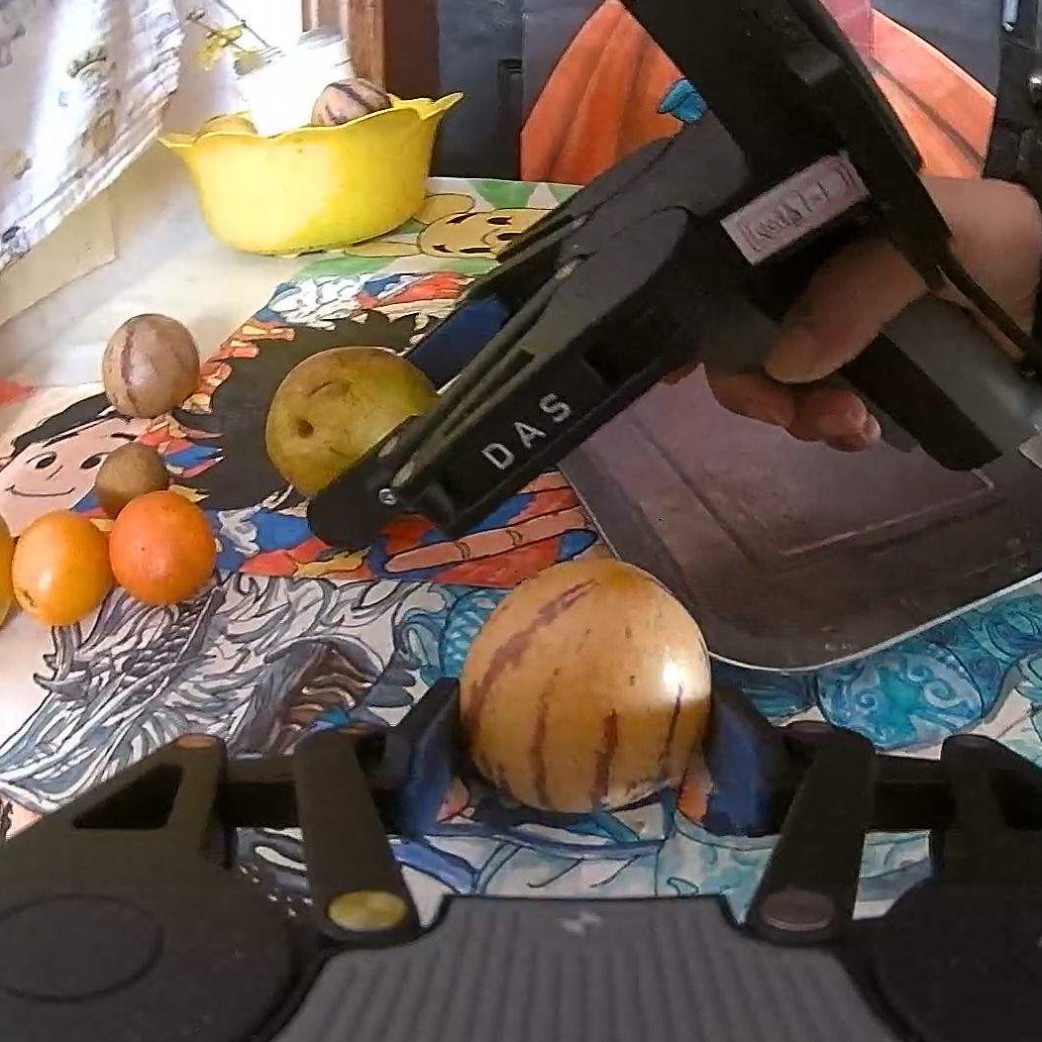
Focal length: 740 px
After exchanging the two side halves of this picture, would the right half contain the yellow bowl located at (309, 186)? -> Yes
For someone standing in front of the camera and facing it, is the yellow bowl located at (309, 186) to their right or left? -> Right
